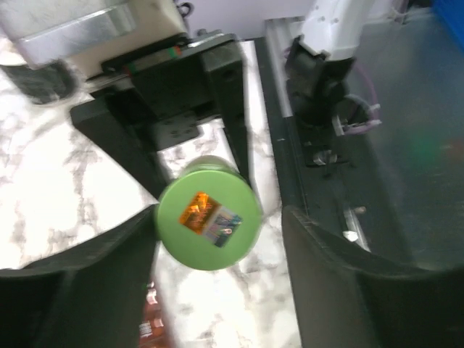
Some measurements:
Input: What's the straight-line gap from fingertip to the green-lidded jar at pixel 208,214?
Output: 1.7 centimetres
